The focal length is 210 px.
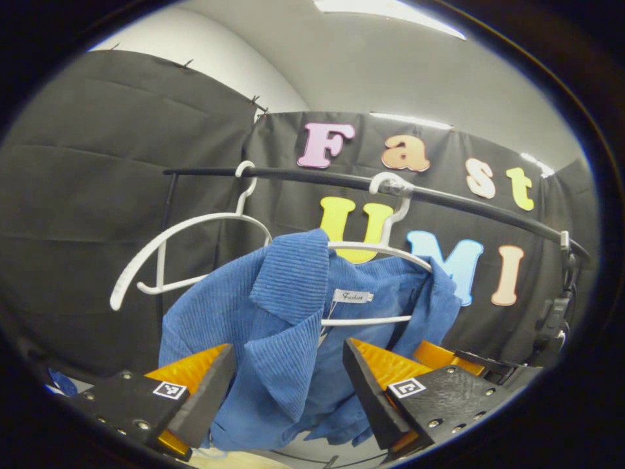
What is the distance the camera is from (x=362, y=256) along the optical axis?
87.5 centimetres

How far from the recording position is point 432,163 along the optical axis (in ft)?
2.865

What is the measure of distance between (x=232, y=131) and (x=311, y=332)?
1252 millimetres

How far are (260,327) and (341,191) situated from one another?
3.035ft

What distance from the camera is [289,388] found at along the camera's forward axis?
129 mm

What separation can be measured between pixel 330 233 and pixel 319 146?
1.807ft

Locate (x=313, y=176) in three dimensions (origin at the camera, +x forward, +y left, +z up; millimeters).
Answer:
(284, -3, 94)

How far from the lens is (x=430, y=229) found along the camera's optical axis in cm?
81.7

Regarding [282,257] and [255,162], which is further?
[255,162]

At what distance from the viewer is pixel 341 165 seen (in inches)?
40.15

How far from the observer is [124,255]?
575mm

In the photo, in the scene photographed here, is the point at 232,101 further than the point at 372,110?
No

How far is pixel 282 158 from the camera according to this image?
3.472 ft

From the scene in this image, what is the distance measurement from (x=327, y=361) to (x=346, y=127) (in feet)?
3.918

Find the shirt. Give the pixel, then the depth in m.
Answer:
[282, 313], 0.142 m

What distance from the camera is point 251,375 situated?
0.425 feet

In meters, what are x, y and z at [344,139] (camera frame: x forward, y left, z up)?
(1.027, -0.190, 0.587)
